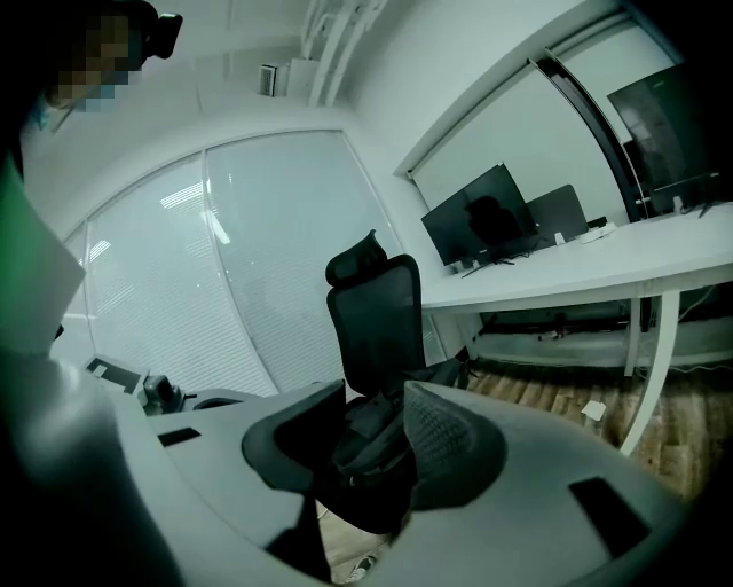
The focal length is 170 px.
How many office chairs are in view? There is one office chair in view.
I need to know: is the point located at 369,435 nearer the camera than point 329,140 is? Yes
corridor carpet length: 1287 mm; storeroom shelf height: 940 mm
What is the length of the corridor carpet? The corridor carpet is 1287 mm long.
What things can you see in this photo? I can see a gripper, an office chair, a white desk, monitors, glass panels with blinds and a wood-look floor.
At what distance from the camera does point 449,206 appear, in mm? 926 mm
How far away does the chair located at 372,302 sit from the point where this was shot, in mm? 729 mm
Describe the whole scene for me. This is a wide-angle view of an office, with a two-jawed gripper in the foreground and a black mesh office chair just beyond it. To the right is a long white desk with dark monitors, standing on a wood-look floor. Behind the chair are large glass panels with blinds.
